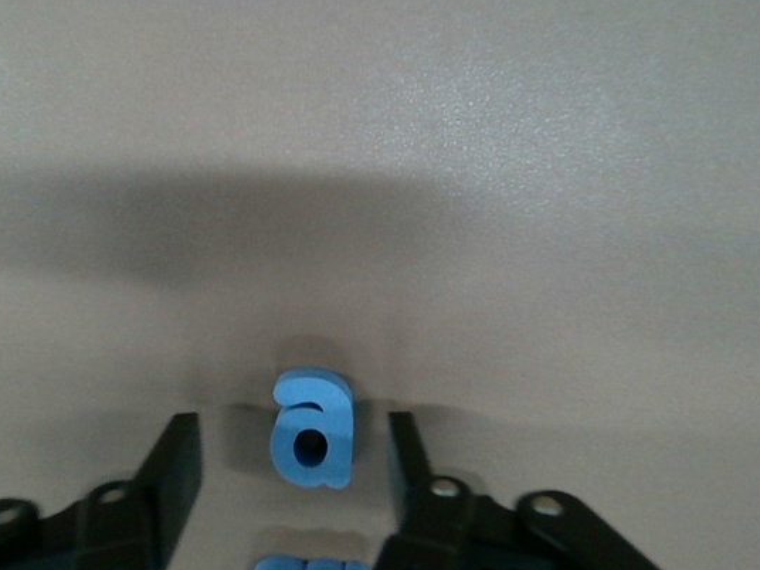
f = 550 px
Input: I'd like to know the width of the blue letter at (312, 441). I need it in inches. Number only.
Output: 0.8
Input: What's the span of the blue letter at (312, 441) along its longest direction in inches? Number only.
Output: 1.3
